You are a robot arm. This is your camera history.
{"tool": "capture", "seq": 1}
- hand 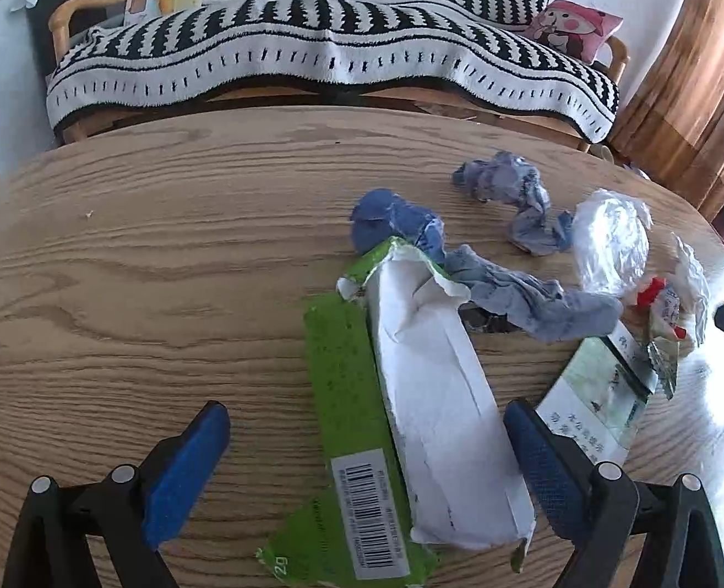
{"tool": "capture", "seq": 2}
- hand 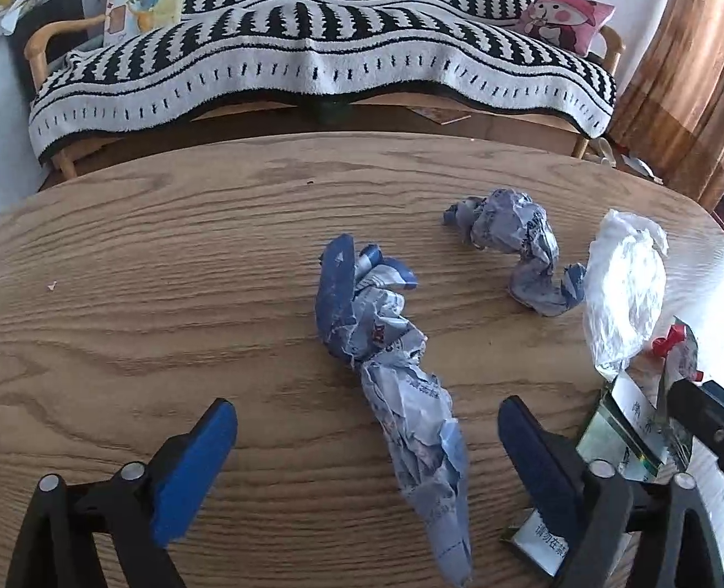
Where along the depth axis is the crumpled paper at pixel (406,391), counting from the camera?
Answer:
10.2 centimeters.
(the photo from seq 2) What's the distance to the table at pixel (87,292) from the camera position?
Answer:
14.6 centimeters.
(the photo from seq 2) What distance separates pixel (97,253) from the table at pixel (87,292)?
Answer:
3.1 centimeters.
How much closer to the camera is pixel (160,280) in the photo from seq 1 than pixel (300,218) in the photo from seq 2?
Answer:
4.1 centimeters.
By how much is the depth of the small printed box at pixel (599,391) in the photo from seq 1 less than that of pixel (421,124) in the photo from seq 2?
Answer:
108.3 centimeters.
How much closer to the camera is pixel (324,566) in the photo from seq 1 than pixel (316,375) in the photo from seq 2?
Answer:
5.3 centimeters.
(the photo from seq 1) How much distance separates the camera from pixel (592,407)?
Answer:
12.1 centimeters.
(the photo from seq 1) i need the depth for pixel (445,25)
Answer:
59.9 centimeters.
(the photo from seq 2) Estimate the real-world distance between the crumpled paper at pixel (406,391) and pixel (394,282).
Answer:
4.1 centimeters.
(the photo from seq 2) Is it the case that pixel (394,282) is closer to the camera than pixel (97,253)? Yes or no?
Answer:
Yes.
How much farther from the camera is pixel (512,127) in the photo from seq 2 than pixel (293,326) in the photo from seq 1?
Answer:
108.5 centimeters.
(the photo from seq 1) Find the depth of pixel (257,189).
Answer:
19.1 centimeters.
